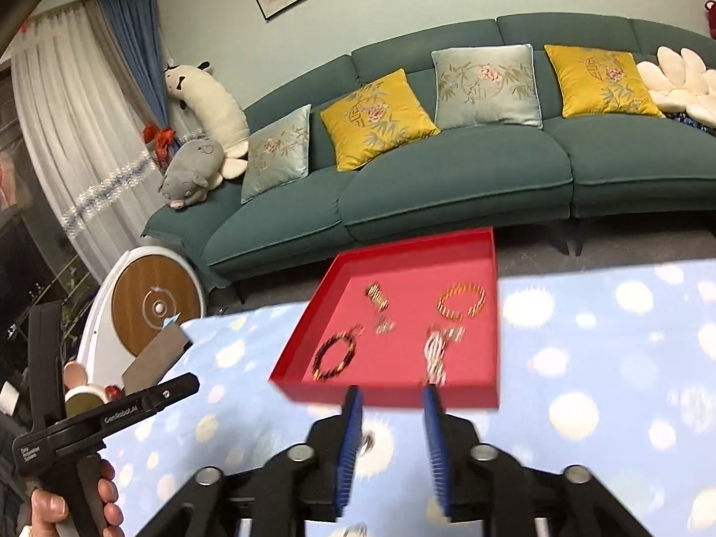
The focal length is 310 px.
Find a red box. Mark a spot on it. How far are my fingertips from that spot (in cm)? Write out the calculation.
Where the fingertips would meet: at (394, 397), depth: about 12.9 cm
Red box: at (412, 272), depth: about 46.1 cm
Forward = object depth - fingertip depth = 46.1 - 12.9 = 33.2 cm
Right of the fingertips: about 2.9 cm
Down from the fingertips: about -9.4 cm
Total distance = sqrt(forward^2 + right^2 + down^2) = sqrt(33.2^2 + 2.9^2 + (-9.4)^2) = 34.6 cm
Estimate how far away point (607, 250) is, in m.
0.873
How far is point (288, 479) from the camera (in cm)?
6.6
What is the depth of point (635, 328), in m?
0.258
